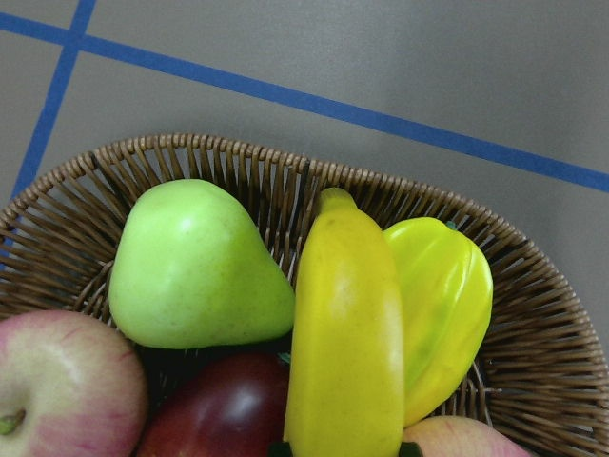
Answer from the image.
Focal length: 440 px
To crop away whatever lies beyond the green pear, on the side opposite the yellow pepper at pixel [442, 267], which edge of the image would you trim, left or right?
Answer:
Left.
Which direction, left or right, in the image should the green pear be carried to place it onto the yellow pepper at pixel [442, 267]?
Answer:
Right.
